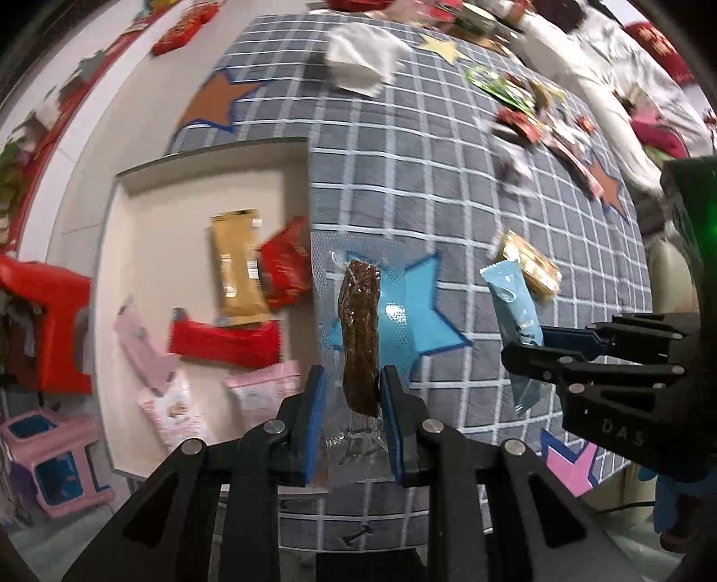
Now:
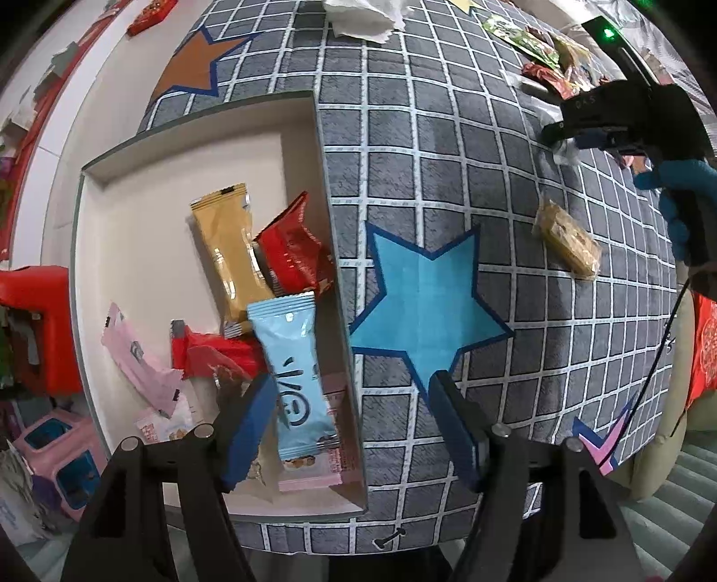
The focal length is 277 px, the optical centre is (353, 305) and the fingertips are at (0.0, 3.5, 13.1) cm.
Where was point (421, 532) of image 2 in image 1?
[388, 532]
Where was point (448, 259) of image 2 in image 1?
[410, 277]
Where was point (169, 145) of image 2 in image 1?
[193, 168]
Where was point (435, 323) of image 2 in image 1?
[397, 329]
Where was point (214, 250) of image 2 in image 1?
[222, 256]
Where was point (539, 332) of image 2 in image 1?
[496, 343]
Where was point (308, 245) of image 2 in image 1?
[296, 258]
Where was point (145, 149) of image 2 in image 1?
[173, 169]
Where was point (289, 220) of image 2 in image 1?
[284, 238]
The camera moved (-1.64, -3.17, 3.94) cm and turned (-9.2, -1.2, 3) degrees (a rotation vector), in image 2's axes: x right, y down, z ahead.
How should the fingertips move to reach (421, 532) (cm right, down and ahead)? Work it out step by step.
Match in image 1: (388, 532)
Lens distortion: too large to triangulate
Depth: about 19.1 cm
Right of the camera: about 6.4 cm
Down from the camera: about 21.6 cm
Offset = (right, down, depth) - fingertips = (6.4, 21.6, 19.1) - (0.0, 3.5, 13.1) = (6.4, 18.1, 6.0) cm
If I closed now, would that point be between the fingertips? no
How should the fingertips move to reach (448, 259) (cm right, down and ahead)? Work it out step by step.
Match in image 1: (410, 277)
Lens distortion: too large to triangulate
Depth: about 19.1 cm
Right of the camera: about 6.9 cm
Down from the camera: about -3.3 cm
Offset = (right, down, depth) - fingertips = (6.9, -3.3, 19.1) - (0.0, 3.5, 13.1) = (6.9, -6.8, 6.0) cm
If I closed now, would that point be between the fingertips? no
